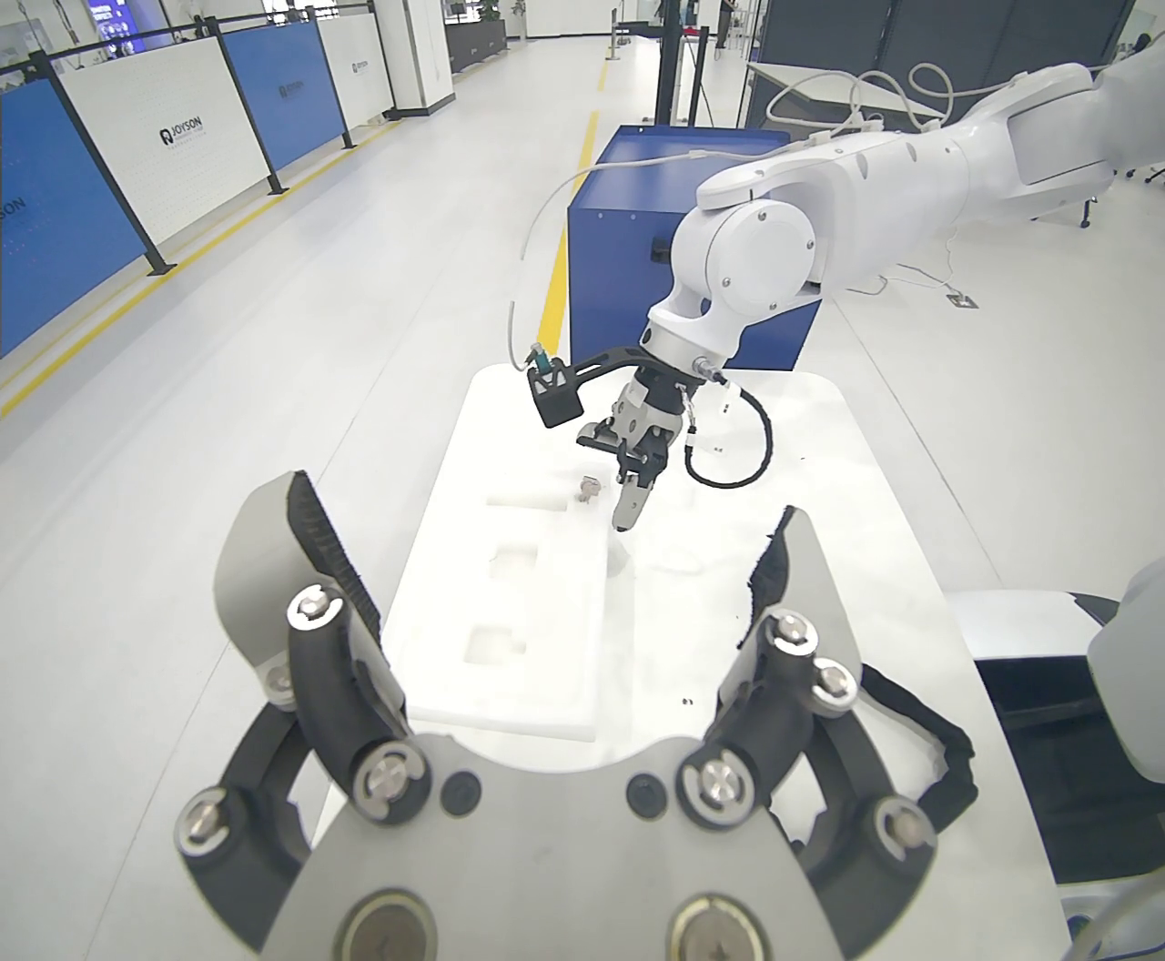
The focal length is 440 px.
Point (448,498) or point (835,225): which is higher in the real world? point (835,225)
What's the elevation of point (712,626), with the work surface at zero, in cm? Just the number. 0.0
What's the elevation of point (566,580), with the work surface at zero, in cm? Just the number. 3.0
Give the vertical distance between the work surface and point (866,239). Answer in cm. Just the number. 31.6
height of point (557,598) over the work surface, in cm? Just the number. 3.0
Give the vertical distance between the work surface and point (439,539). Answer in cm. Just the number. 3.0
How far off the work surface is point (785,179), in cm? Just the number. 34.9
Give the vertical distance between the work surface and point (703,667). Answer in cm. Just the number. 0.0
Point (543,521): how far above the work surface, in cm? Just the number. 2.7
